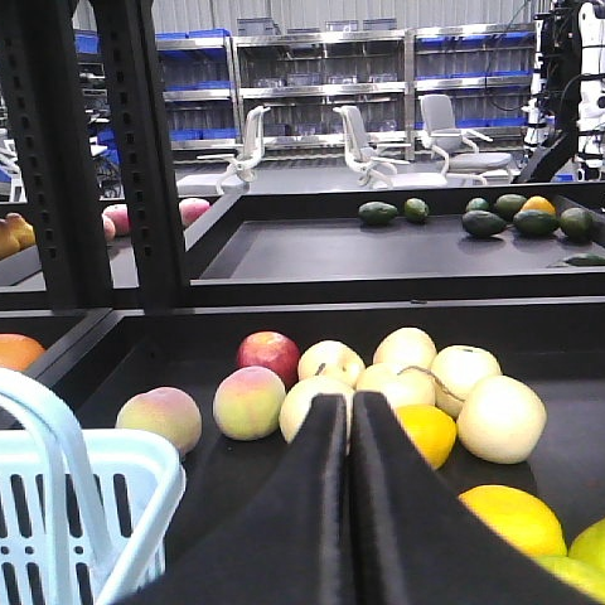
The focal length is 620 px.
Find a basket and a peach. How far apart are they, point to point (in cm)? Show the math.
Basket: pixel (59, 509), depth ≈ 25.9 cm
Peach: pixel (250, 396), depth ≈ 63.4 cm
Offset across the image ≈ 3.1 cm
Depth offset = 63.4 − 25.9 = 37.5 cm
Total distance = √(offset across the image² + depth offset²) = √(3.1² + 37.5²) = 37.6 cm
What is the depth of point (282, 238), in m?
1.41
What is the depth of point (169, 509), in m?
0.33
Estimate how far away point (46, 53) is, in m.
0.79
